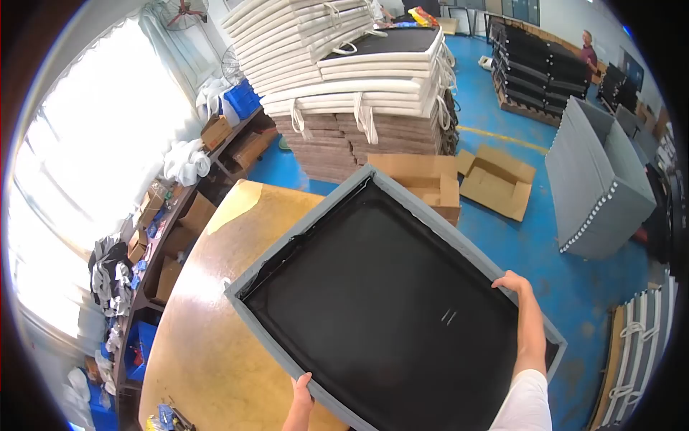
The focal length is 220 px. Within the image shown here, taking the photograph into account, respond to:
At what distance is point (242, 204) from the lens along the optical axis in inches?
39.33

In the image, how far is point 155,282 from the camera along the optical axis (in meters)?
1.51

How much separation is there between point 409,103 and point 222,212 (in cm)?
107.9

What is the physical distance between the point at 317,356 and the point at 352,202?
0.48 metres

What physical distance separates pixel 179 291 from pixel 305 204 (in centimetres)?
79.4

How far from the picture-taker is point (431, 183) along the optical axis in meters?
1.25

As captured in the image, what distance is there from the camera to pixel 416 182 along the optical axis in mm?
1306

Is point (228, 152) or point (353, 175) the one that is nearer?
point (353, 175)

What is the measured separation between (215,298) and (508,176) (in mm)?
2157

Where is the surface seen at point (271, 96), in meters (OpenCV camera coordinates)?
(-0.493, -0.837, 1.205)

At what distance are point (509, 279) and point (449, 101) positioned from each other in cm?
147.4

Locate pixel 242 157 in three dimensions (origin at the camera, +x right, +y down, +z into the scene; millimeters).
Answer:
(-1261, -823, 2376)

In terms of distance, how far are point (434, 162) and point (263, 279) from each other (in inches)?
43.68

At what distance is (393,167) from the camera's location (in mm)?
1331

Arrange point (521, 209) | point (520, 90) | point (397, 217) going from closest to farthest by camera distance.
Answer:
point (397, 217) < point (521, 209) < point (520, 90)

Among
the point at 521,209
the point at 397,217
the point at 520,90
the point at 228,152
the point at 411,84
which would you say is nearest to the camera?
the point at 397,217

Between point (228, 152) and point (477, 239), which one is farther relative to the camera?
point (228, 152)

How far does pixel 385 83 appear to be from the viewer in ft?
2.83

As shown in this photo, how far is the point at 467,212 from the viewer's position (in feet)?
5.14

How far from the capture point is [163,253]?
1.64m

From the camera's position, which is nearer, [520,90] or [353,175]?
[353,175]

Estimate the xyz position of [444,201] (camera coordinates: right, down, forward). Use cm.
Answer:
(52.3, -13.0, 110.6)

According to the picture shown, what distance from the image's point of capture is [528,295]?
0.42 meters
